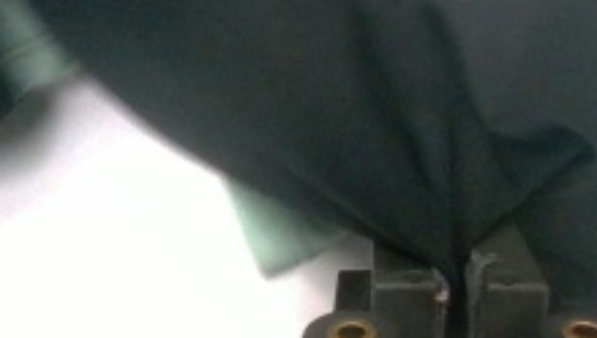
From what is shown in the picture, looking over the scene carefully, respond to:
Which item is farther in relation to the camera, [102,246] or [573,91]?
[102,246]

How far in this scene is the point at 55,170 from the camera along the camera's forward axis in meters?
0.195

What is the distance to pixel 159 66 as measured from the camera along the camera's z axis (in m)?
0.125

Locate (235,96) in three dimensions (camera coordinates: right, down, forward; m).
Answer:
(-0.012, -0.014, 0.118)

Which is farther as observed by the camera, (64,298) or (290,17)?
(64,298)

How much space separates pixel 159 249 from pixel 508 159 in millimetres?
115

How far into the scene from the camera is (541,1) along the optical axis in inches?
4.51

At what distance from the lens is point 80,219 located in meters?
0.186

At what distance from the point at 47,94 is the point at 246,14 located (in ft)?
0.390

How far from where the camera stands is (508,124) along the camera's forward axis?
0.320ft

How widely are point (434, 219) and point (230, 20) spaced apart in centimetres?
5.7

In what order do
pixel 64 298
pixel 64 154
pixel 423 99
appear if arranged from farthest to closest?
1. pixel 64 154
2. pixel 64 298
3. pixel 423 99

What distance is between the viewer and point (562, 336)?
0.219 feet

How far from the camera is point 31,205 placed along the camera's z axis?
0.618 feet

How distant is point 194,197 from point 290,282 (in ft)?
0.135

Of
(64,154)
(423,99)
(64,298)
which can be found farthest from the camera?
(64,154)

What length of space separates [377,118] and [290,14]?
0.031 m

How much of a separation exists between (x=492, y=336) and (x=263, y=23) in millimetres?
75

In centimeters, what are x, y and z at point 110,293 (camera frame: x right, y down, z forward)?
(-5.2, 3.5, 17.2)

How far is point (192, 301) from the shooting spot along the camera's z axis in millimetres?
171

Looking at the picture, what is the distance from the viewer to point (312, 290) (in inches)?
6.74

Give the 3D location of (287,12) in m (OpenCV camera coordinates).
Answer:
(-0.002, -0.031, 0.122)

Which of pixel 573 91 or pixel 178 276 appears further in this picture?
pixel 178 276
